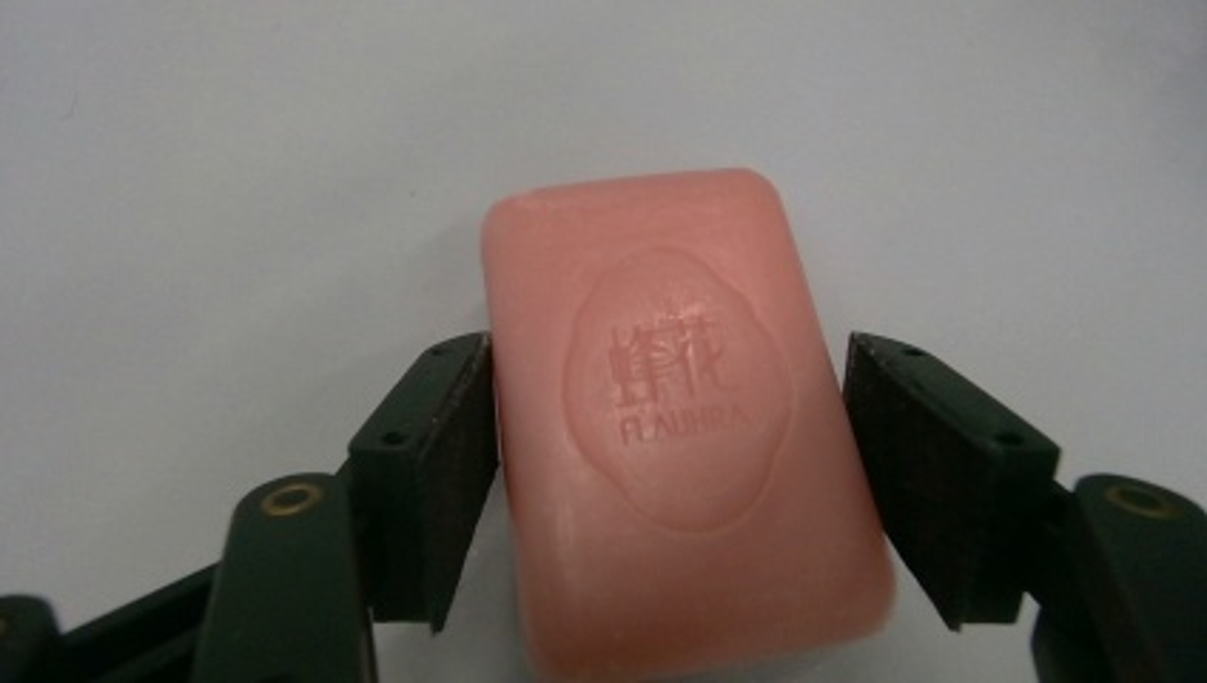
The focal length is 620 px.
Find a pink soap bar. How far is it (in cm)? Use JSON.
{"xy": [701, 556], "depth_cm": 7.4}
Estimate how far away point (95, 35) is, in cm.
14.5
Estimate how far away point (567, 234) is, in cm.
10.1
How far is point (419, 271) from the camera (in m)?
0.13
